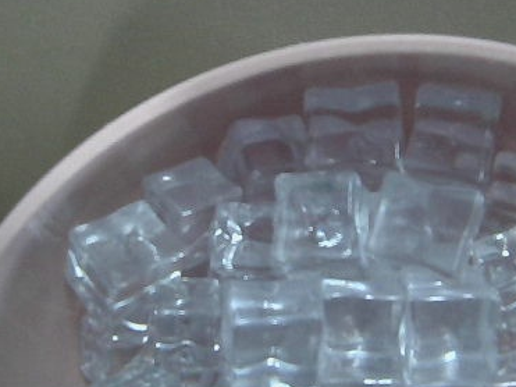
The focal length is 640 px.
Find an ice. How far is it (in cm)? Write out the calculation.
Position in the image: (427, 222)
Edge pixels: (375, 217), (473, 235)
Span in the image = sqrt((473 - 375)^2 + (235 - 217)^2) = 100 px
Physical span: about 2.6 cm
Distance = focal length * physical span / span in the image = 640 * 2.6 / 100 = 16.6 cm
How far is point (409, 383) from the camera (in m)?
0.17
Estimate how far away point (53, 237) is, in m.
0.16
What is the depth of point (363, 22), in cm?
21.9
